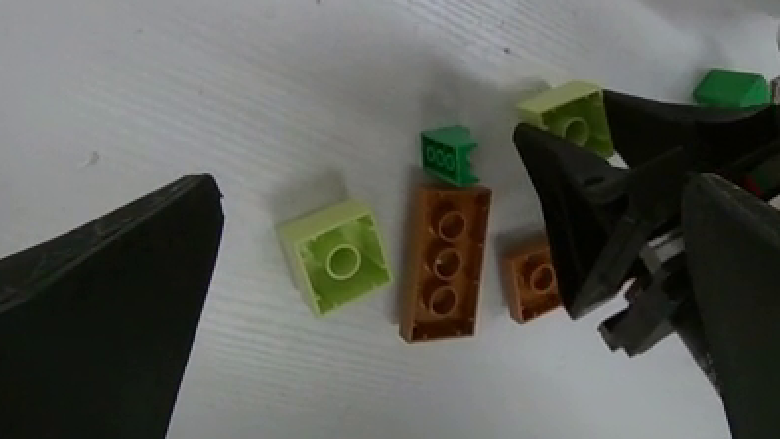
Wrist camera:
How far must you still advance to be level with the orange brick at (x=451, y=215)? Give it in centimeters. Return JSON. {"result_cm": 8.6}
